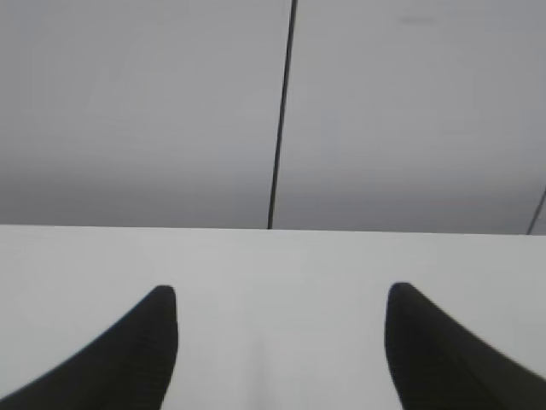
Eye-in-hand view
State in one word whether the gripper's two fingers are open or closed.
Open
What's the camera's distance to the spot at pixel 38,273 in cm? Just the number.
36.2
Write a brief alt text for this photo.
Black gripper fingers over an empty white surface
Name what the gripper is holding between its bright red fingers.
The gripper's fingers are black, not red, and nothing is held between them.
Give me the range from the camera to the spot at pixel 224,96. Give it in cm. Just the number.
48.7
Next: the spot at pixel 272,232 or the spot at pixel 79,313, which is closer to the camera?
spot at pixel 79,313
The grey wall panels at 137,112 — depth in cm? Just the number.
48.8
